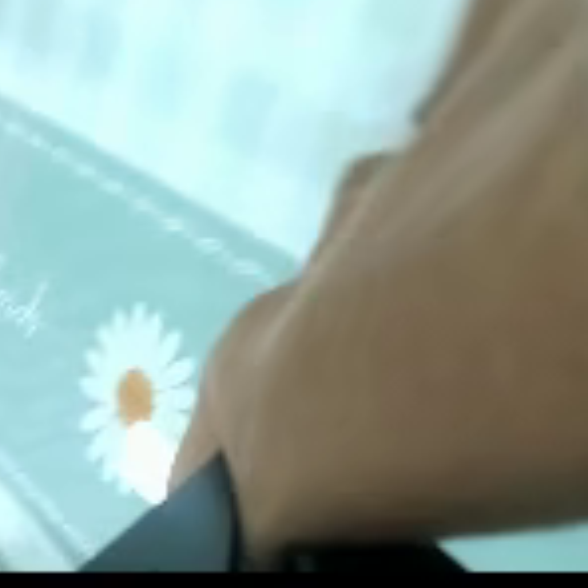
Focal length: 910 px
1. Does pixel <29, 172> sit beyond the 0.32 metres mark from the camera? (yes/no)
yes
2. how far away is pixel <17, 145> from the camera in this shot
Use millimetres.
671 millimetres
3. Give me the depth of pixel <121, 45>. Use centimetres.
58.8 centimetres
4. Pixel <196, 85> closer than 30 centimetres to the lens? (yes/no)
no
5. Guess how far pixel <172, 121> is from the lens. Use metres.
0.557 metres
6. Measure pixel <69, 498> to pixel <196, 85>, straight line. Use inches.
11.8 inches
